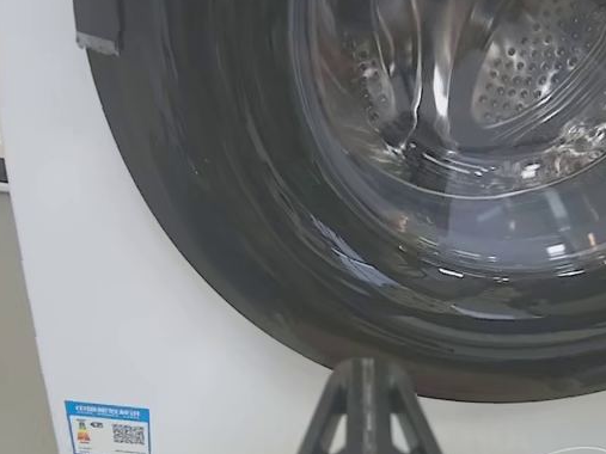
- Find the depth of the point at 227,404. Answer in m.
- 0.452 meters.
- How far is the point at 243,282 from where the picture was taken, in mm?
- 356 millimeters.
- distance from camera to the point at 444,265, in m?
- 0.374 meters.
